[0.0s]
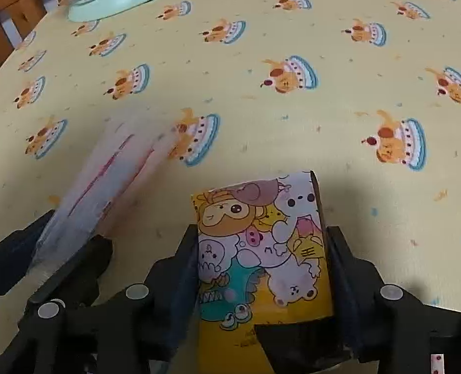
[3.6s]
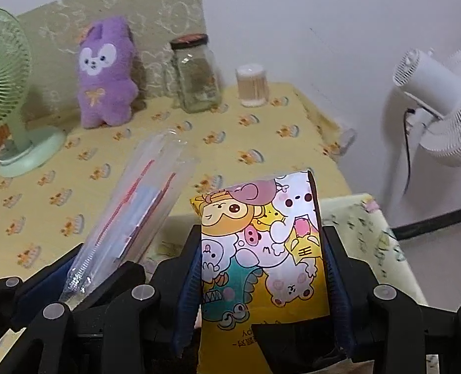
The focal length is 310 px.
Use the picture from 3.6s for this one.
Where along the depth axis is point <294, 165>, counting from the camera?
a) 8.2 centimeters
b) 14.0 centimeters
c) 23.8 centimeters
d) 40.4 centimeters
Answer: d
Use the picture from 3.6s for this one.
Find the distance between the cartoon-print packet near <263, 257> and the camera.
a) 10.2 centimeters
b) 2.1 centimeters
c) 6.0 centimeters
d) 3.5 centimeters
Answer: a
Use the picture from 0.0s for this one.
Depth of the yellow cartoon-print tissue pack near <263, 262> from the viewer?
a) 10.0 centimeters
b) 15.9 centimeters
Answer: a
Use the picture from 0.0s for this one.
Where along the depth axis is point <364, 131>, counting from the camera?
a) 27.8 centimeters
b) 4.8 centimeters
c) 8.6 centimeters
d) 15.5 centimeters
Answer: d
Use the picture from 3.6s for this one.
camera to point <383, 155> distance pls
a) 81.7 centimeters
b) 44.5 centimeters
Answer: a
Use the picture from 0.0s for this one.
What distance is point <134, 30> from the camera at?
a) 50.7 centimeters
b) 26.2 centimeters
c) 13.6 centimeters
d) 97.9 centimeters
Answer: b
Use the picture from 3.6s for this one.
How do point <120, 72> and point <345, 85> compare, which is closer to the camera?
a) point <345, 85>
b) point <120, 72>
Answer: b
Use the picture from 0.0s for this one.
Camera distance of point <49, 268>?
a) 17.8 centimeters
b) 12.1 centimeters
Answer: b
